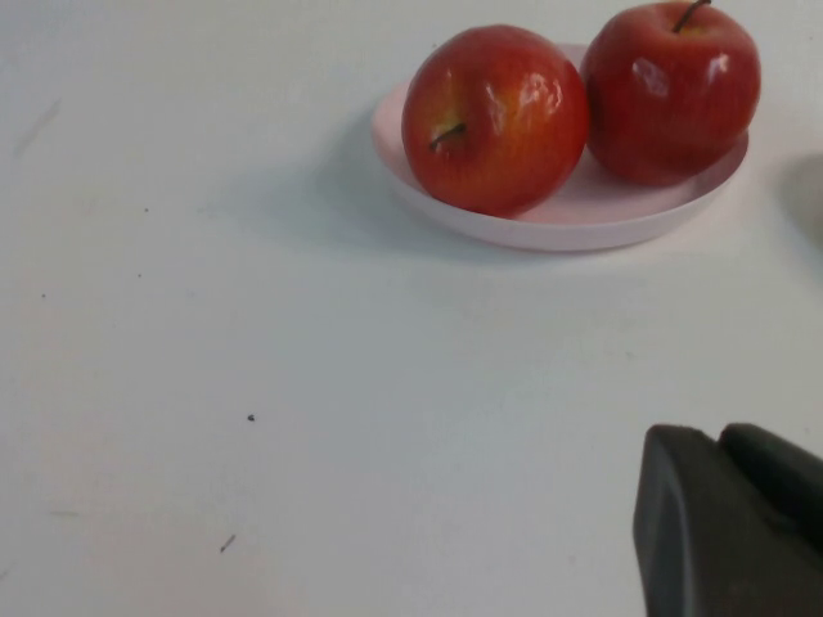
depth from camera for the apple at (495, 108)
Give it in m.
roughly 0.305 m
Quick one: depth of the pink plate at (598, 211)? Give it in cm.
roughly 36.1 cm
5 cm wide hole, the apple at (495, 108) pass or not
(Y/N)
N
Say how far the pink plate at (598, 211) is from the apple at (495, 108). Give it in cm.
roughly 8.4 cm
